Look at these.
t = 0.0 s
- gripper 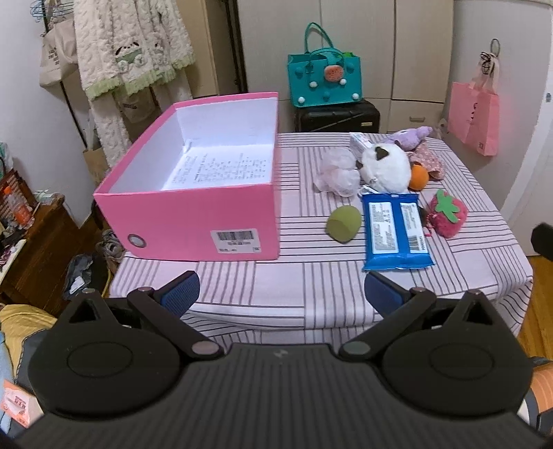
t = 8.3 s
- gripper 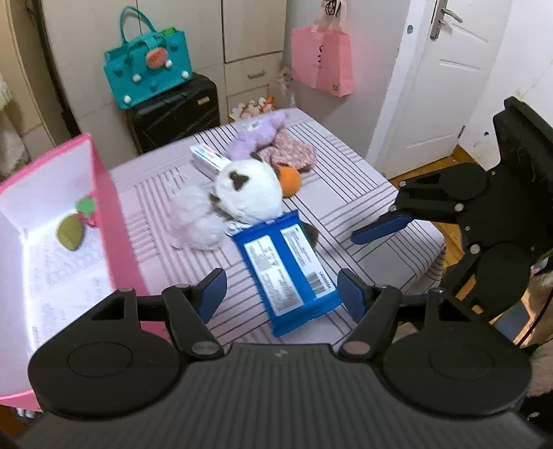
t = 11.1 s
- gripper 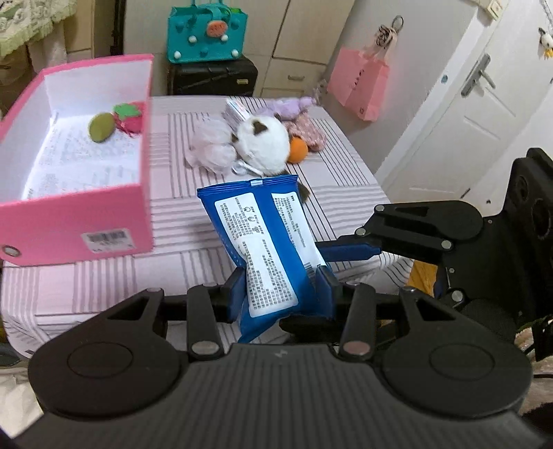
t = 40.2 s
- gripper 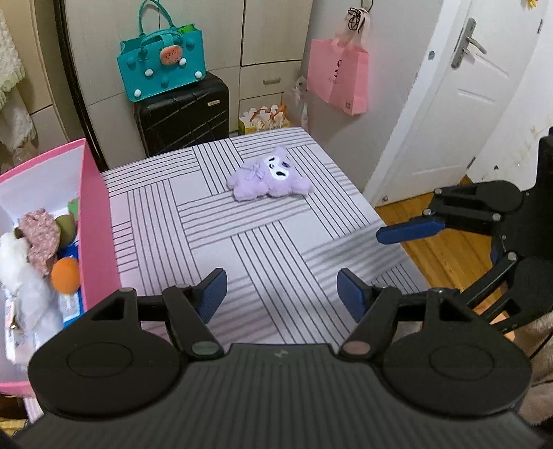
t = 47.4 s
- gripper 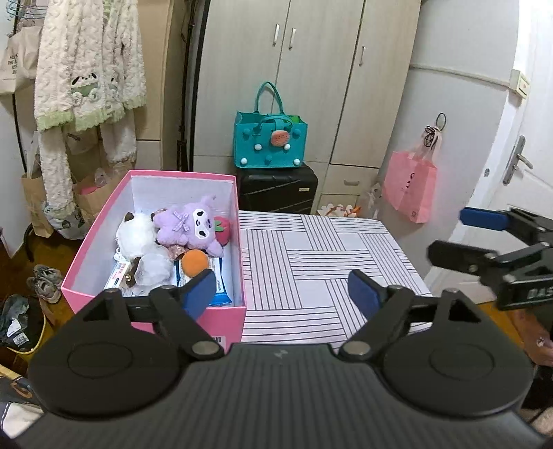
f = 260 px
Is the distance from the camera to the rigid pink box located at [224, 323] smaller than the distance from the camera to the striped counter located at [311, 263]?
yes
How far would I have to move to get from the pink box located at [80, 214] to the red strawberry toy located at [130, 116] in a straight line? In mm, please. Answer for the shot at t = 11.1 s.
approximately 228 millimeters
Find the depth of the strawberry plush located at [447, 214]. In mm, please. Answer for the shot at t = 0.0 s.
approximately 292 millimeters
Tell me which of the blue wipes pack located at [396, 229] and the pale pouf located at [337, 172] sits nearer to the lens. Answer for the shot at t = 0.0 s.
the blue wipes pack
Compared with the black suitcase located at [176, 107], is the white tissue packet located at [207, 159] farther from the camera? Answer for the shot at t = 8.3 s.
no
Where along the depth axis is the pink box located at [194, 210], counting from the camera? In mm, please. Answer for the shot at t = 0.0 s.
approximately 245 millimeters
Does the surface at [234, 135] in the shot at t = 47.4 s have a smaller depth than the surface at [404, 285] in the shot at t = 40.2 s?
no
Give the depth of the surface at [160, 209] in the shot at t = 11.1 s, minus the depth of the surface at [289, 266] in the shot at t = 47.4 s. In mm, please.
-162 millimeters
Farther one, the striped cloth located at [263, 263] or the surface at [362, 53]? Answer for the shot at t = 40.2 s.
the surface at [362, 53]
